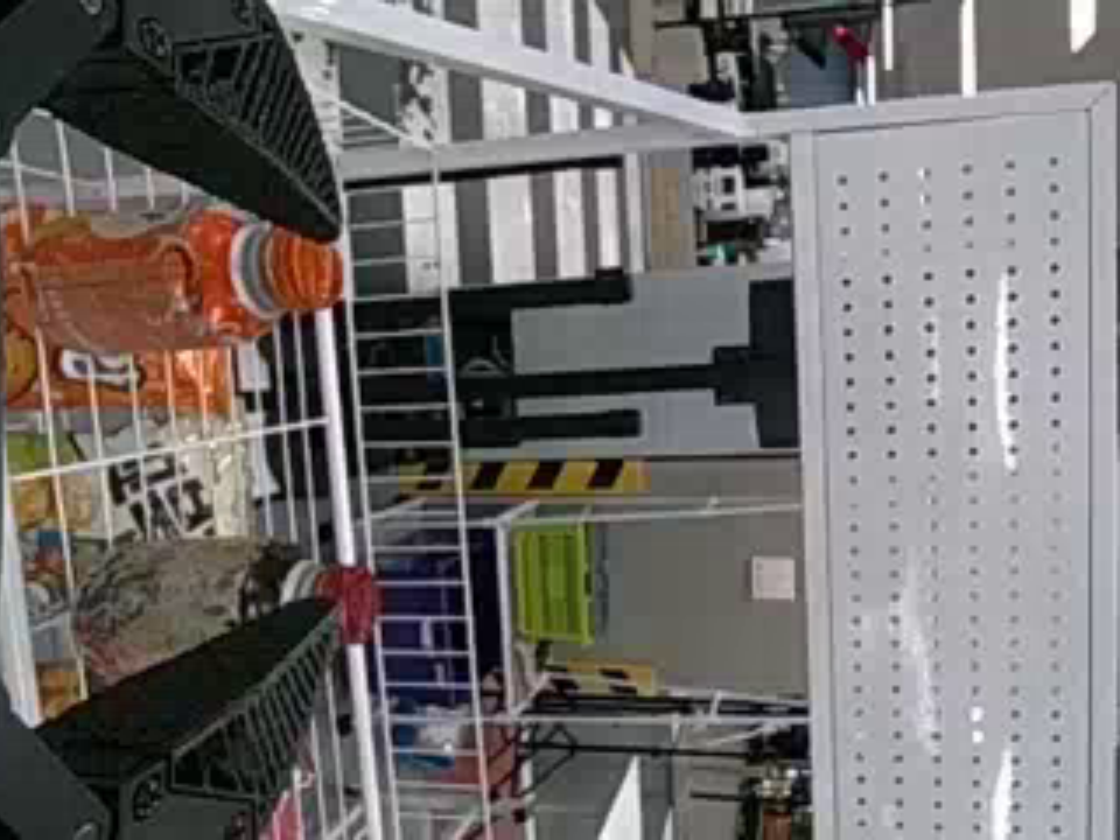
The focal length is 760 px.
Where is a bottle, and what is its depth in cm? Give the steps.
Location: (148, 281)
Edge pixels: (25, 292), (342, 263)
Apparent span = sqrt((342 - 25)^2 + (292 - 263)^2) = 318 px
Actual span: about 12.9 cm
Distance from the camera = focal length * actual span / apparent span = 760 * 12.9 / 318 = 30.8 cm
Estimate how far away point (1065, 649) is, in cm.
48.2
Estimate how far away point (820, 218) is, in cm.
47.9
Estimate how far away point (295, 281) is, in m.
0.32
